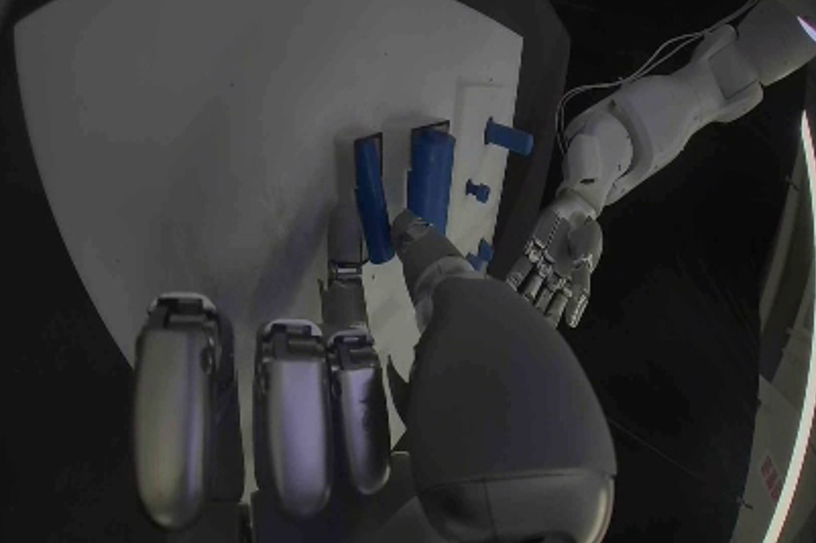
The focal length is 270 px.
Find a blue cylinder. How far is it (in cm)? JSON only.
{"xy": [432, 151], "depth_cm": 14.1}
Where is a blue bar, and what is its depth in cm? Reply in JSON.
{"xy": [513, 141], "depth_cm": 21.4}
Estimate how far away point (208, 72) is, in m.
0.070
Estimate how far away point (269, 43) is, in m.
0.082
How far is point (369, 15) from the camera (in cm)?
10.8
